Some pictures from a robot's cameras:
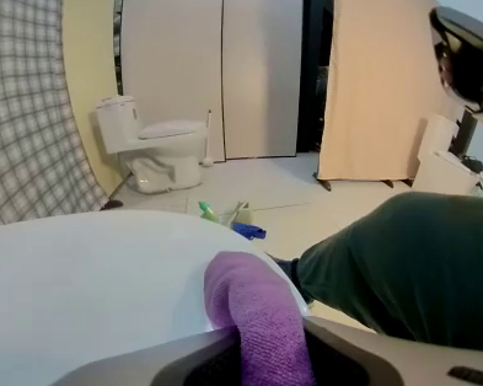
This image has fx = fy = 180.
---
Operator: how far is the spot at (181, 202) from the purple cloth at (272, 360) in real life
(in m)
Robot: about 1.23m
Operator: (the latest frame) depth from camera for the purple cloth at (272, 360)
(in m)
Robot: about 0.06m
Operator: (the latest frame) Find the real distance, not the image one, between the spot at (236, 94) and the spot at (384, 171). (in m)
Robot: about 1.49m
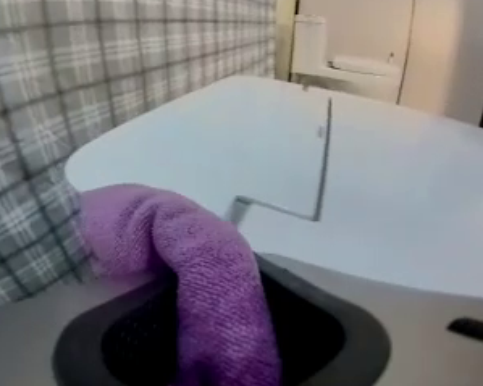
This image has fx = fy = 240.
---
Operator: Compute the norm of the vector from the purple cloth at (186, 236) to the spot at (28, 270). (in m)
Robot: about 0.32m
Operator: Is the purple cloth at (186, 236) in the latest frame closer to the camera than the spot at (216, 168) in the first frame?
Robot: yep
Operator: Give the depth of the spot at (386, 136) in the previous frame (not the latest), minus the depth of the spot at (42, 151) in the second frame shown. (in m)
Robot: 1.01m
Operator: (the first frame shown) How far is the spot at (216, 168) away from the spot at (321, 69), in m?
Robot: about 1.51m
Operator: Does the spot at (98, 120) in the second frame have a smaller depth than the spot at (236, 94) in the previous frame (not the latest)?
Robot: yep
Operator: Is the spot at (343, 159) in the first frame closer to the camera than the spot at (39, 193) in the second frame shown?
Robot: nope
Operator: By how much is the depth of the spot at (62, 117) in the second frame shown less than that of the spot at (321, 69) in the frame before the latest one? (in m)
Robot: 1.49m
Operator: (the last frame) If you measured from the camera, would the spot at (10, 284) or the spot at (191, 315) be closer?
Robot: the spot at (191, 315)
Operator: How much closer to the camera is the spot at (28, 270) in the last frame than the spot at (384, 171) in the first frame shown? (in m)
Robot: 1.12m
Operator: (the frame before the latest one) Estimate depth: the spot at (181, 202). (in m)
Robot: about 1.22m
